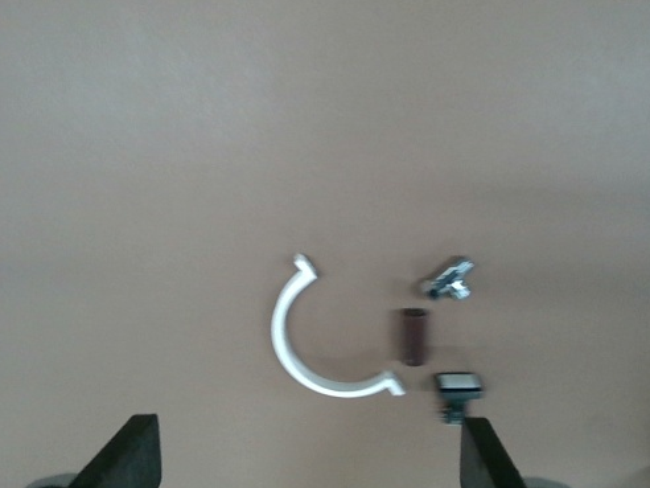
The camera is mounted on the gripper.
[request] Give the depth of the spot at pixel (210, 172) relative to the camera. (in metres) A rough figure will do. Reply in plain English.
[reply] Measured from the camera, the spot at pixel (210, 172) is 0.56 m away.
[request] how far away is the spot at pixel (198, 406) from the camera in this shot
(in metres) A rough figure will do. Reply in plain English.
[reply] The camera is separated from the spot at pixel (198, 406) by 0.63 m.
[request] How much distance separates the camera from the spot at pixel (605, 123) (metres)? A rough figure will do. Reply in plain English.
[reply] The range from the camera to the spot at pixel (605, 123) is 0.54 m.
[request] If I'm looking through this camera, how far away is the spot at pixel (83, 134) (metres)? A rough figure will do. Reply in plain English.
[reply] Relative to the camera, the spot at pixel (83, 134) sits at a depth of 0.56 m.
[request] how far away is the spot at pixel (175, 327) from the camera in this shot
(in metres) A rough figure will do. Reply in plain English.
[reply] The distance from the camera to the spot at pixel (175, 327) is 0.61 m.
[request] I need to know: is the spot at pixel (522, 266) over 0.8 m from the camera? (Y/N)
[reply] N
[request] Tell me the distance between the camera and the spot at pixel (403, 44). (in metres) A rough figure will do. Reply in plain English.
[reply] The spot at pixel (403, 44) sits 0.53 m from the camera.
